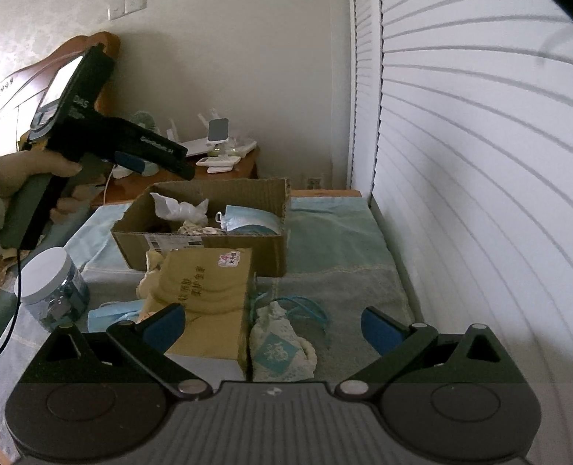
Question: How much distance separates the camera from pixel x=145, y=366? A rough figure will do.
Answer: 6 centimeters.

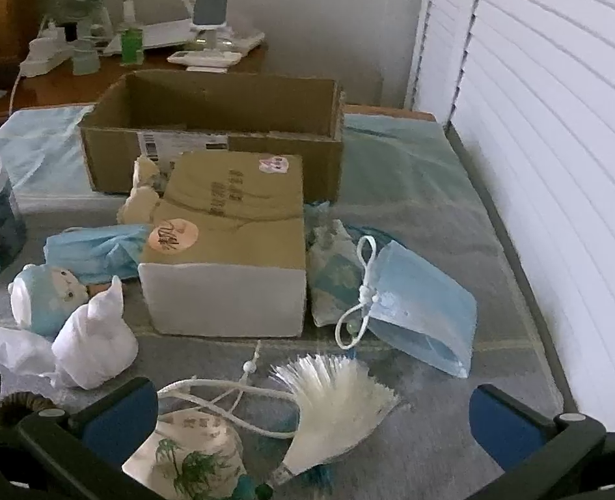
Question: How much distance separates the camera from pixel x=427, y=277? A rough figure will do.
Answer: 28 centimeters.

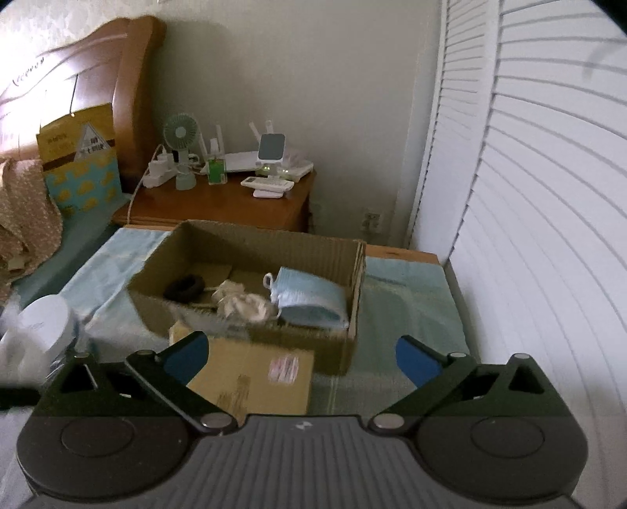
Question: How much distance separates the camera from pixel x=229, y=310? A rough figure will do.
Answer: 28 centimeters.

